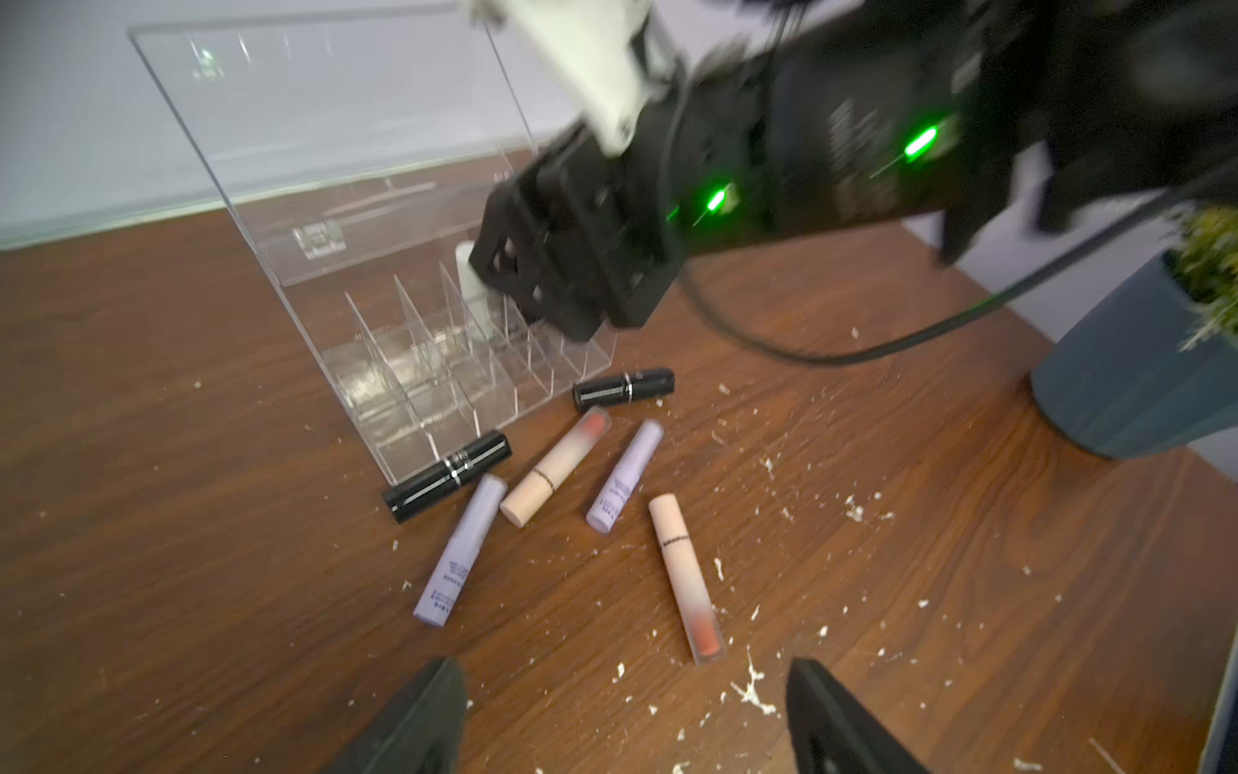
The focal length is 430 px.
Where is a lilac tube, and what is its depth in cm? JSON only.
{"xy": [625, 474], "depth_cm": 28.2}
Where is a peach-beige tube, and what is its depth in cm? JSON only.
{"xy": [690, 589], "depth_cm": 25.5}
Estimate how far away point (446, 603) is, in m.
0.231
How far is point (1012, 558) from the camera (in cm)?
32.7
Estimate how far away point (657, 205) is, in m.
0.161
